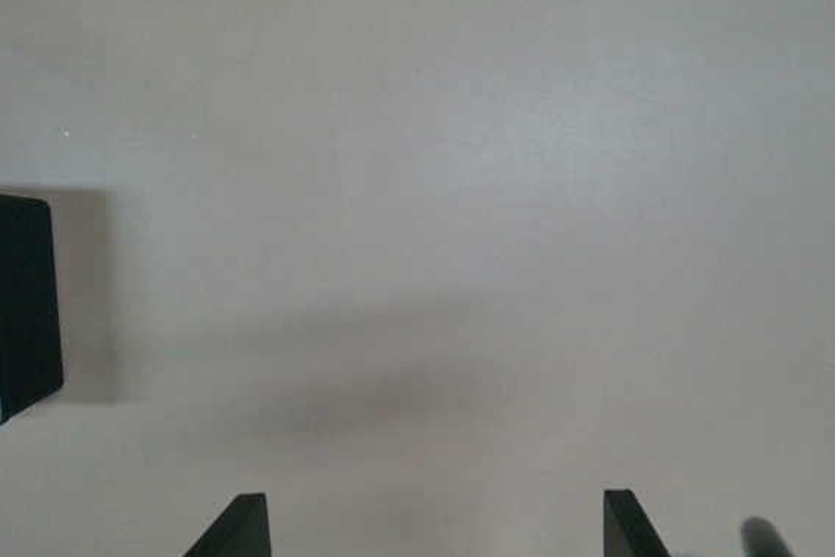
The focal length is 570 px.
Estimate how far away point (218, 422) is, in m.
0.681
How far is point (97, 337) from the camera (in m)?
0.666
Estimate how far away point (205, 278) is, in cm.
65.7
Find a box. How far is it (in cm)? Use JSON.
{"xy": [25, 306], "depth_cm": 59.1}
